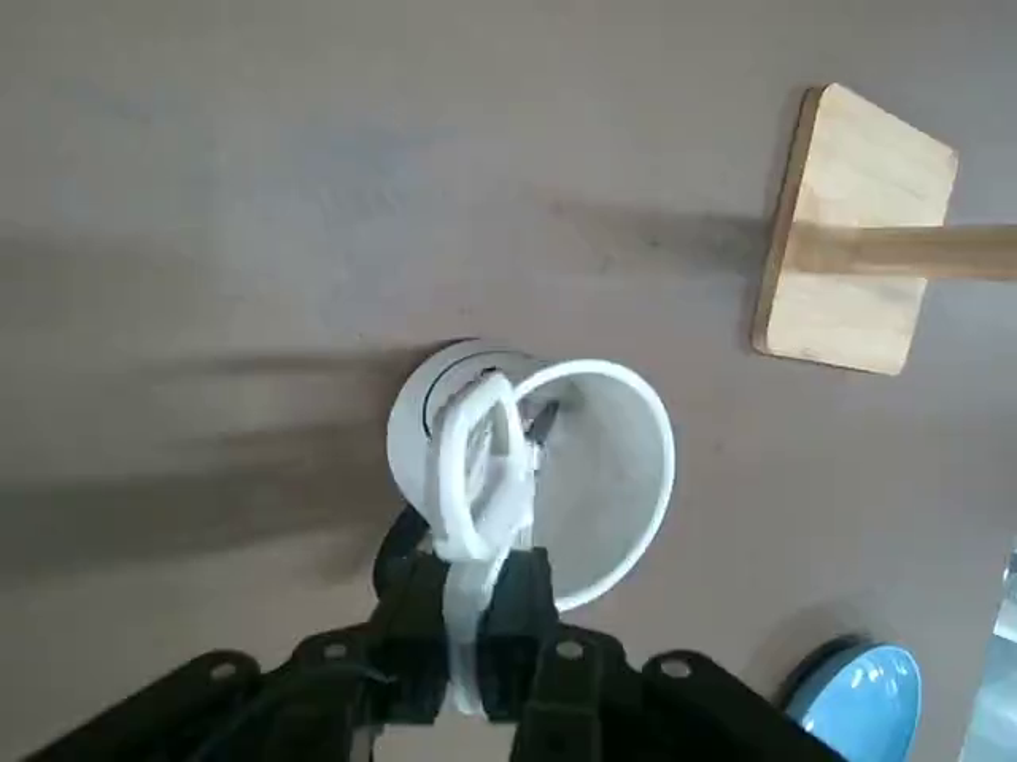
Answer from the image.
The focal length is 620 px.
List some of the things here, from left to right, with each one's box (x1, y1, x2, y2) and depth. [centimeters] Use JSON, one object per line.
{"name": "white mug", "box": [388, 341, 675, 611], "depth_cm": 26.5}
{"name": "wooden mug rack", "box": [753, 84, 1017, 375], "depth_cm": 38.8}
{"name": "blue bowl", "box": [787, 645, 922, 762], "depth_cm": 52.3}

